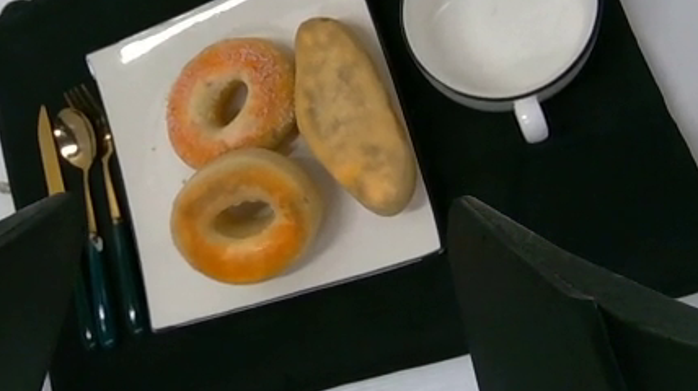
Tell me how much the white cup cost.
Can't tell from the photo.
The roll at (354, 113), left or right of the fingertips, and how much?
right by 1.7 in
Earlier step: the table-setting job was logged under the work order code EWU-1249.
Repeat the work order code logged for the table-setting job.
The work order code was EWU-1249.
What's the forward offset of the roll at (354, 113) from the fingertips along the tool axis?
6.6 in
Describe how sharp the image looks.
Slightly soft and low-resolution.
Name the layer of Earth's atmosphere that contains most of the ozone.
Most of the ozone is in the stratosphere.
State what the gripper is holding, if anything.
Nothing.
